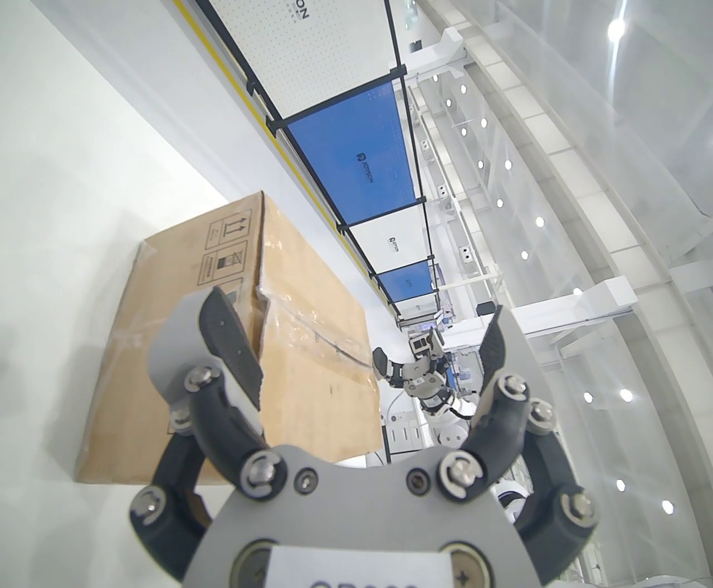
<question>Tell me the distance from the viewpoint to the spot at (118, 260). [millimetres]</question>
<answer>The depth is 260 mm.</answer>
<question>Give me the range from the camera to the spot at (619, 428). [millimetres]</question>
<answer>Depth: 4701 mm.</answer>
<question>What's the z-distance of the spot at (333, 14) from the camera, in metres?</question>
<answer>The camera is 1.56 m from the spot at (333, 14).</answer>
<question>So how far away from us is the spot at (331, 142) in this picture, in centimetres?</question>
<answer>Depth: 236 cm.</answer>
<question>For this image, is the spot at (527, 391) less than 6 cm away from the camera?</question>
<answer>No.</answer>
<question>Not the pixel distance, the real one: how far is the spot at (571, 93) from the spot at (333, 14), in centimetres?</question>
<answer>About 495 cm.</answer>
